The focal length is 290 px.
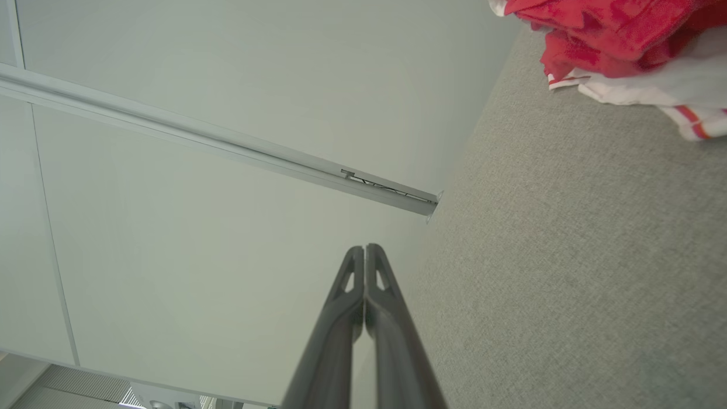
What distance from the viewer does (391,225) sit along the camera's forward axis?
80.9 centimetres

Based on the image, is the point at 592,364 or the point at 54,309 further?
the point at 54,309

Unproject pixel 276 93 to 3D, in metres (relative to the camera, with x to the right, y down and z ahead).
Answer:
(-0.197, -0.250, 0.666)

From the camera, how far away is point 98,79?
0.64 meters

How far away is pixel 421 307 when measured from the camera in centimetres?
35.3

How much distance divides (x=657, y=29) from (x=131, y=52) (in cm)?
84.6

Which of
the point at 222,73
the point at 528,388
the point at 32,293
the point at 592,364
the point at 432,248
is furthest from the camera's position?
the point at 32,293

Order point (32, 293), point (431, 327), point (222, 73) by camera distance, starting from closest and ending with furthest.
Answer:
point (431, 327)
point (222, 73)
point (32, 293)

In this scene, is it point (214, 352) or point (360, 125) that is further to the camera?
point (214, 352)

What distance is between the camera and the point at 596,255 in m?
0.16

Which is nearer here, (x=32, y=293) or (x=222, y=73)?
(x=222, y=73)

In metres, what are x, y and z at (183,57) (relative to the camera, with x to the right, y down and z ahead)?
(-0.390, -0.318, 0.633)

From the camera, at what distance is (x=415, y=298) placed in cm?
38.3

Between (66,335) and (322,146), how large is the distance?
122.5cm

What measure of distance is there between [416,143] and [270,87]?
36.0 centimetres

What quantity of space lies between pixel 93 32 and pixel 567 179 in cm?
89.7

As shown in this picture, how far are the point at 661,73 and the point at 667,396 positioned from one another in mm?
155

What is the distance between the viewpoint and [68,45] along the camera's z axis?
0.61m

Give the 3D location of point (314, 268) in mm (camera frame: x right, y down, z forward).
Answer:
(-149, 193, 855)

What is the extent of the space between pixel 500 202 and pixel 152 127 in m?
0.77

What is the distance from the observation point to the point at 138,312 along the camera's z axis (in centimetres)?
91.2

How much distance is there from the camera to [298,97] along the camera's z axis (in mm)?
671

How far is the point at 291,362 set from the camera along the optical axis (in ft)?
3.30
